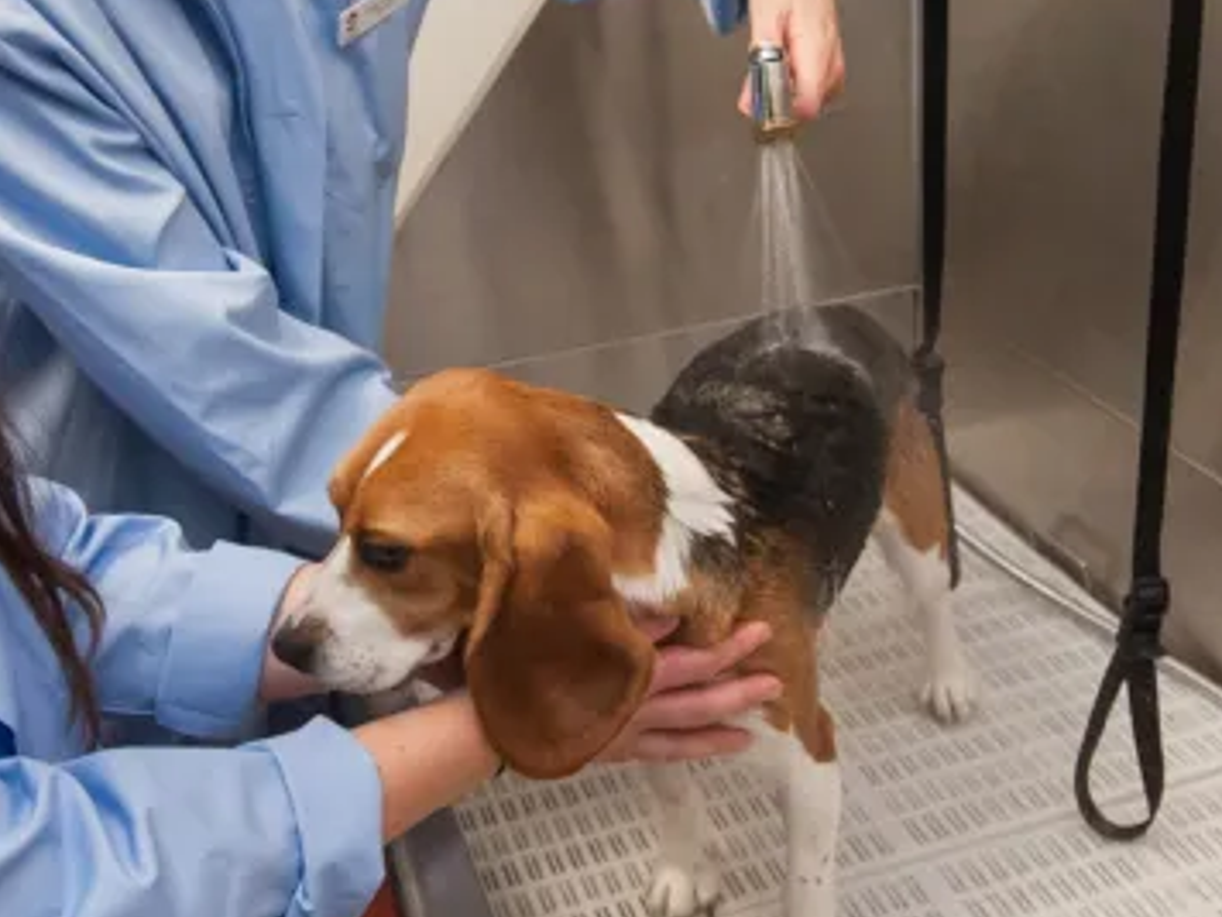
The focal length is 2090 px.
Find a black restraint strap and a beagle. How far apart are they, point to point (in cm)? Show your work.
Black restraint strap: pixel (1158, 406), depth ≈ 136.7 cm
Beagle: pixel (660, 540), depth ≈ 127.5 cm
Gap across the image ≈ 33.1 cm
Depth gap = 136.7 - 127.5 = 9.2 cm
Straight-line distance = √(gap across the image² + depth gap²) = √(33.1² + 9.2²) = 34.4 cm
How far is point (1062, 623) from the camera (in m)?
1.735
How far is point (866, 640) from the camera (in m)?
1.706
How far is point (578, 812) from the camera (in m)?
1.534
